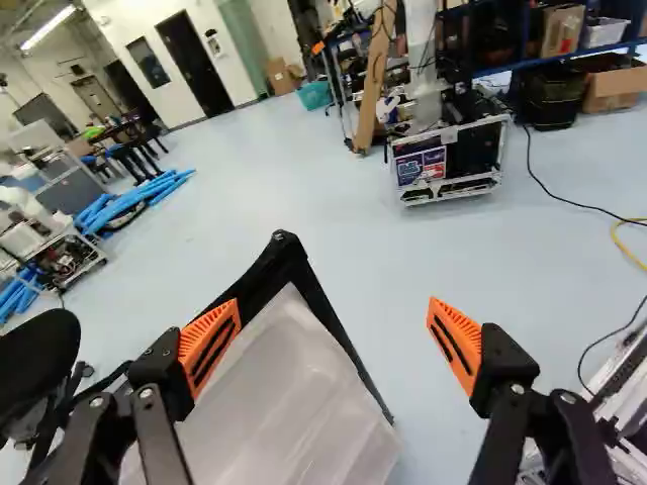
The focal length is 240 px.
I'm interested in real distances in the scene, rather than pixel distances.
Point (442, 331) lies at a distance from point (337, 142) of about 2.819 meters.
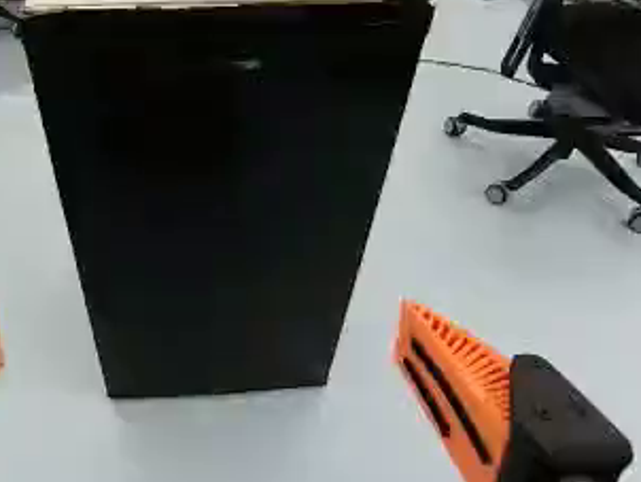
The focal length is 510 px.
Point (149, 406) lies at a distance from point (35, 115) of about 1.326 meters.
